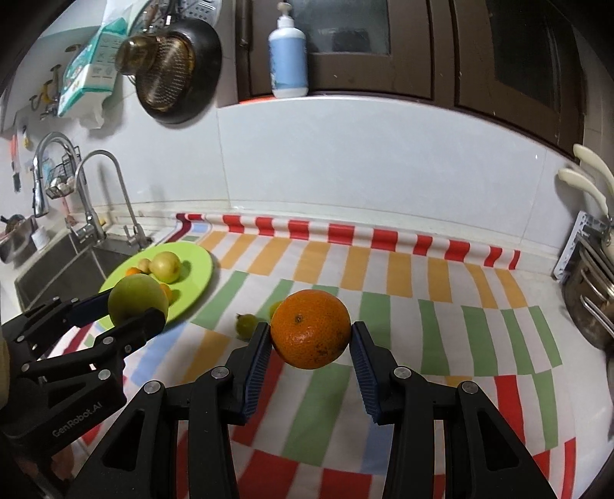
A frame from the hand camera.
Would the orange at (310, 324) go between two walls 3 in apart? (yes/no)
Yes.
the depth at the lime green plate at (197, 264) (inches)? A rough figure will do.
That's 14 in.
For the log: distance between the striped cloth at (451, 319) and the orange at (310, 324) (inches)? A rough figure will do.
10 in or so.
